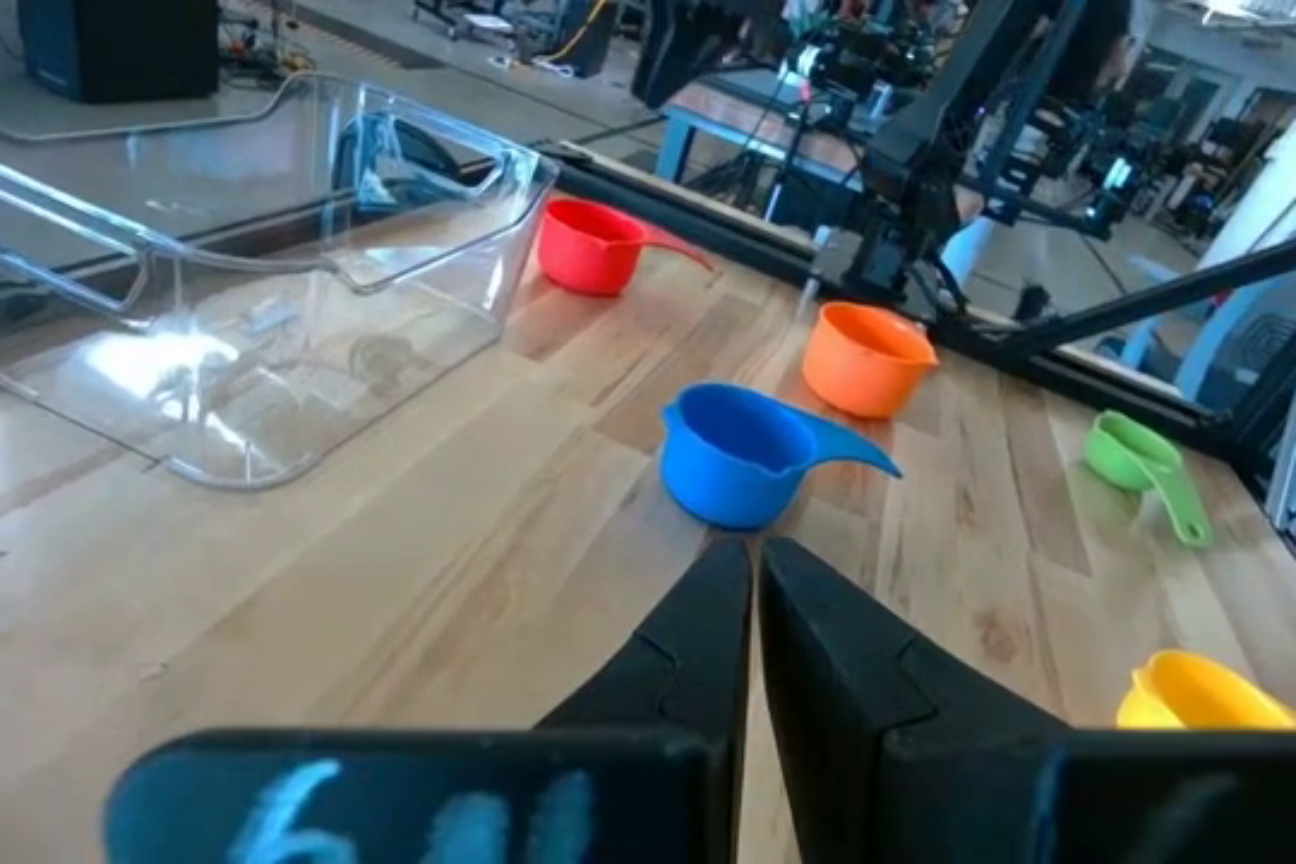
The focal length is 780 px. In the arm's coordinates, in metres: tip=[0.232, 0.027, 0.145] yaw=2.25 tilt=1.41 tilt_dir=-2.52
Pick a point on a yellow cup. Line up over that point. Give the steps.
Yellow cup: at (1213, 692)
Where the gripper would land: below the picture
Error right in the picture: about 0.276 m
Error up in the picture: about 0.160 m
Picture right, in the arm's axes = (cos(yaw), sin(yaw)) = (cos(2.25), sin(2.25)) = (-0.628, 0.778)
Picture up, in the arm's axes = (-sin(yaw), cos(yaw)) = (-0.778, -0.628)
Move = error right * picture right + error up * picture up = 0.276 * (-0.628, 0.778) + 0.160 * (-0.778, -0.628) = (-0.298, 0.114) m
Goal = tip + move = (0.232, 0.027) + (-0.298, 0.114) = (-0.066, 0.141) m
Length of the move = sqrt((-0.298)^2 + 0.114^2) = 0.319 m
Lined up before the move (within 0.02 m)? 0.319 >= 0.02, so no
